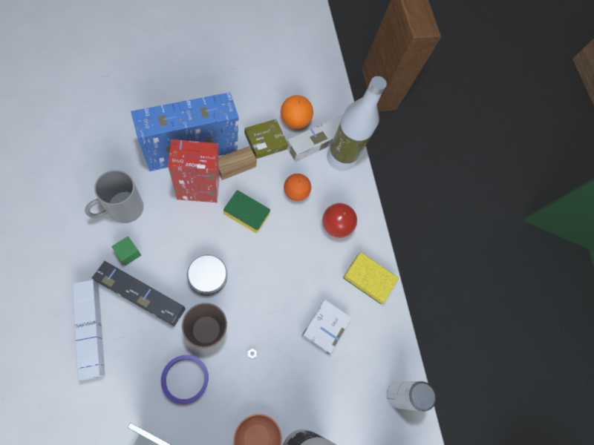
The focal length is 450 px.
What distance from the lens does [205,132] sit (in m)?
0.967

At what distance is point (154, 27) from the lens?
3.892ft

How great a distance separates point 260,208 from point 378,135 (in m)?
1.290

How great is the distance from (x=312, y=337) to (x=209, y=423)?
0.264 metres

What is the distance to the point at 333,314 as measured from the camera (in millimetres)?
967

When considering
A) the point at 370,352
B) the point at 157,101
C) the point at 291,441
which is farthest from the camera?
the point at 157,101

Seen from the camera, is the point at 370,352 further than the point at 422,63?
No

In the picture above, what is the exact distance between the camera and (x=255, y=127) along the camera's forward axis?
43.23 inches

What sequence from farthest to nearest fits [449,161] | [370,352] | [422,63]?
[449,161] > [422,63] > [370,352]

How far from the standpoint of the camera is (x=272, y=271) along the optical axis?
101.0cm

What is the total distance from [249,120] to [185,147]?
282mm

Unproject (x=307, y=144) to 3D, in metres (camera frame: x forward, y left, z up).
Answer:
(1.091, -0.024, 0.190)

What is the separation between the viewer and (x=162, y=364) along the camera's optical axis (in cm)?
91.1

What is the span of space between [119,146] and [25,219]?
0.845 ft

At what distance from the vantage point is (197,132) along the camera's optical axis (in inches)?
37.71

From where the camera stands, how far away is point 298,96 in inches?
43.16

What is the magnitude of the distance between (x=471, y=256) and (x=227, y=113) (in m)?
1.461

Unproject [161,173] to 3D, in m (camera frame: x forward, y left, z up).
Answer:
(1.051, 0.317, 0.115)

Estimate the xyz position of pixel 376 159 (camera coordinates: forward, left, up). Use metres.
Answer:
(2.115, -0.372, 0.299)

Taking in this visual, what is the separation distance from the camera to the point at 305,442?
747 millimetres

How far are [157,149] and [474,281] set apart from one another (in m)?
1.537

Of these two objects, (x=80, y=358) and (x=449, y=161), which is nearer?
(x=80, y=358)
